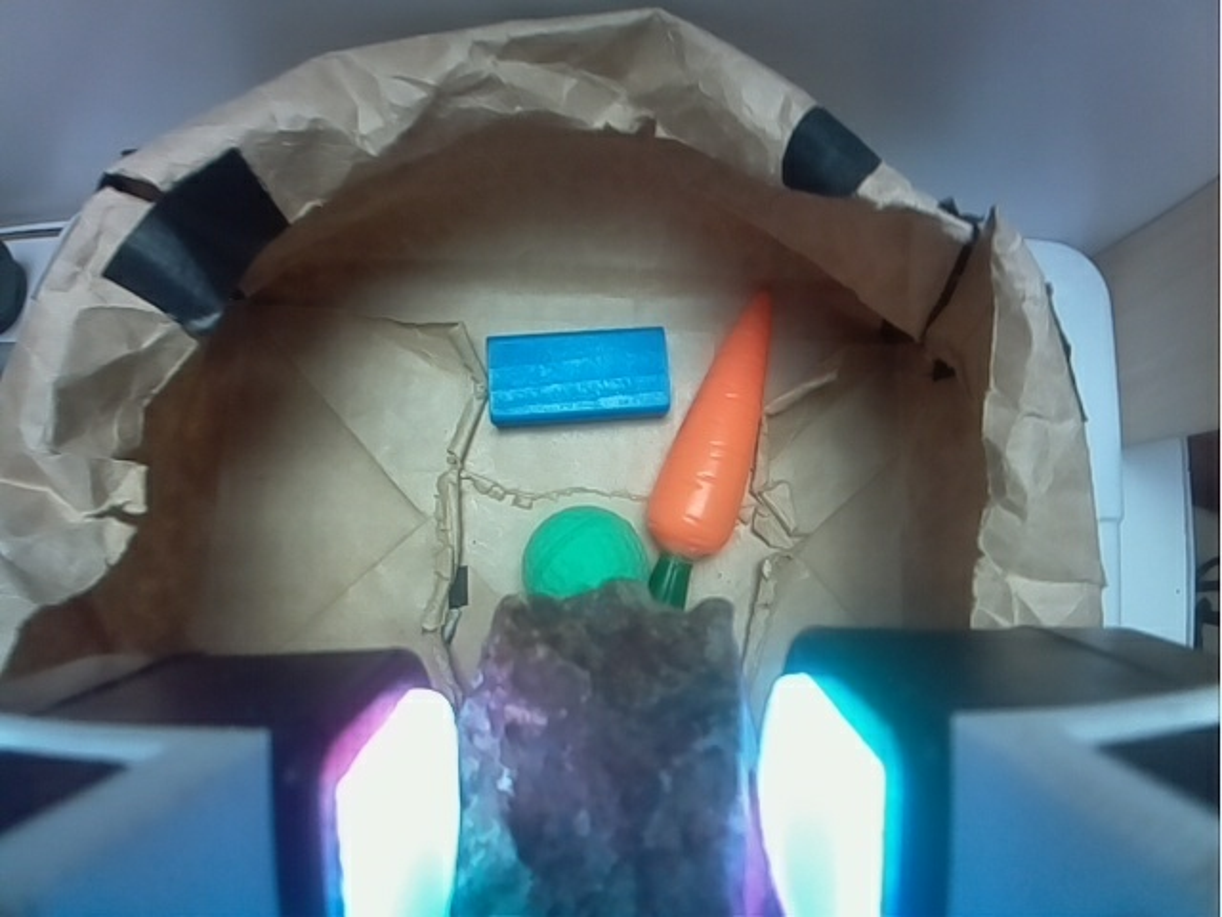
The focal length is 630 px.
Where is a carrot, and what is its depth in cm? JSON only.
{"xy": [713, 449], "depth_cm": 19.9}
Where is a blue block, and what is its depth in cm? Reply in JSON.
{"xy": [575, 375], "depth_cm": 21.4}
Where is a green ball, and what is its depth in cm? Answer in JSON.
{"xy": [579, 556], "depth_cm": 19.6}
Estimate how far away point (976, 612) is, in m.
0.123
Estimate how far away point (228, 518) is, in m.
0.220
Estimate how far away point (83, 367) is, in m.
0.124
